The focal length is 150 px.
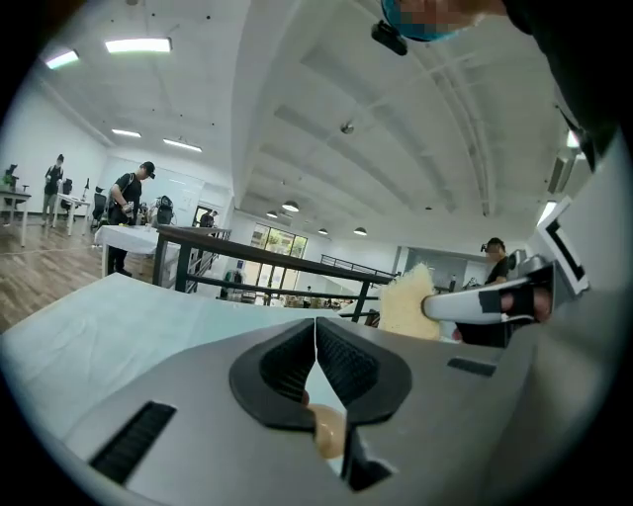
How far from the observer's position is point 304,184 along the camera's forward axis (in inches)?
203.39

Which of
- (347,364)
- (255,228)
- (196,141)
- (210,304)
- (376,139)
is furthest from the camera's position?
(255,228)

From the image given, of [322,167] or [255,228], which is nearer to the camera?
[322,167]

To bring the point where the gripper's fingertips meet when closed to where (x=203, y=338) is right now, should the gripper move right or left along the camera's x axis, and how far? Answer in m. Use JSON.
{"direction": "left", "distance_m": 0.334}

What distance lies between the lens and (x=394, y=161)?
10.080ft

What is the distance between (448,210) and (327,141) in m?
4.49

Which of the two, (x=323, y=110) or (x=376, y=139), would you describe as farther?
(x=376, y=139)

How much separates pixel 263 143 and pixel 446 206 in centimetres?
589.4

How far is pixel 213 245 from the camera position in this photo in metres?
0.69

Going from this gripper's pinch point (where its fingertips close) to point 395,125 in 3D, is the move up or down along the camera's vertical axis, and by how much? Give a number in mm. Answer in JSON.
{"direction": "up", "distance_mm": 2236}

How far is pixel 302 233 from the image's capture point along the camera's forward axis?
22.425 feet

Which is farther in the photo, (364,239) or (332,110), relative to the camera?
(364,239)

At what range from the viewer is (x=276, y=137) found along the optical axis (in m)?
3.16

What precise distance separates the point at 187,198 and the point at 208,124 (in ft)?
7.22

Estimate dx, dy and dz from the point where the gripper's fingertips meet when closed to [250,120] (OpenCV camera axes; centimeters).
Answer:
(-66.0, -135.8, 107.4)

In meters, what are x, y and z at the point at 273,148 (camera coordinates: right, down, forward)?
(-1.123, -2.706, 3.595)

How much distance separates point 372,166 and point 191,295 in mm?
4334

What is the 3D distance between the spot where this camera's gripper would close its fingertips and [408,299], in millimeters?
106

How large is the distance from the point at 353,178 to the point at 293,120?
2425 mm

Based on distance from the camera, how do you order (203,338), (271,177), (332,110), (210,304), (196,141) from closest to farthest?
1. (203,338)
2. (210,304)
3. (332,110)
4. (196,141)
5. (271,177)

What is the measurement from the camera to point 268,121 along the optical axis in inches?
99.54

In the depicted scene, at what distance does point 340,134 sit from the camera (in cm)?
275.7

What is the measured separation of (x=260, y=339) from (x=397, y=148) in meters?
3.83

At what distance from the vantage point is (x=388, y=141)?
8.337ft

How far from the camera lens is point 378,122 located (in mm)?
2090

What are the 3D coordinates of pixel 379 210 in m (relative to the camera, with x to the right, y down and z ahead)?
(2.728, -1.513, 5.886)

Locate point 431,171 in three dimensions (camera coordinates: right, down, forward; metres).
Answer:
(2.789, -1.797, 2.778)
